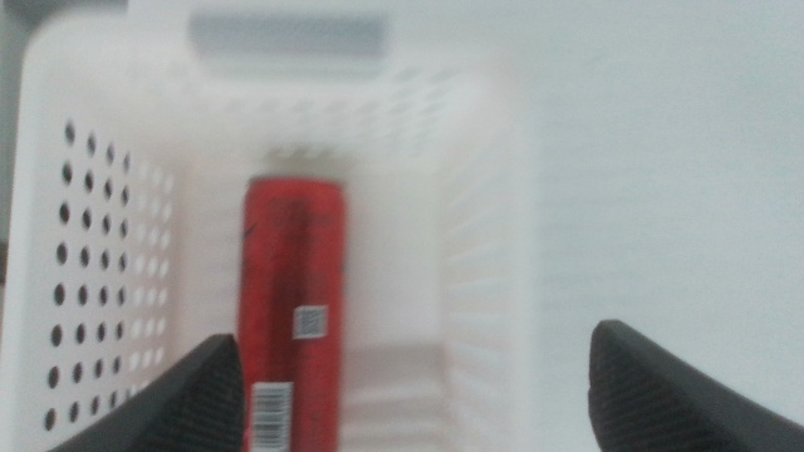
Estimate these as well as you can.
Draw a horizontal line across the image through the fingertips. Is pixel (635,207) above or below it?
above
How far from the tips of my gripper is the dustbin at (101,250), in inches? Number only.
7.3
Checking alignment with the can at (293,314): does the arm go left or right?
left
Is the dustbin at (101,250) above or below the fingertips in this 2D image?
above
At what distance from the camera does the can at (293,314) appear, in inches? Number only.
10.1
